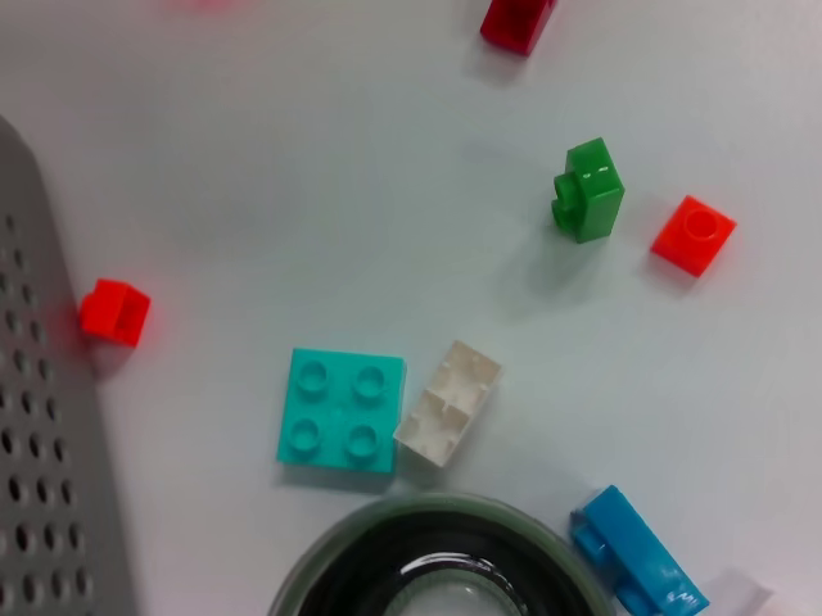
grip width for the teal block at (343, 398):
0.03 m
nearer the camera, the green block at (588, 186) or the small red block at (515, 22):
the green block
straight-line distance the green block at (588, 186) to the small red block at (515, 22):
0.07 m
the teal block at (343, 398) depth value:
0.21 m
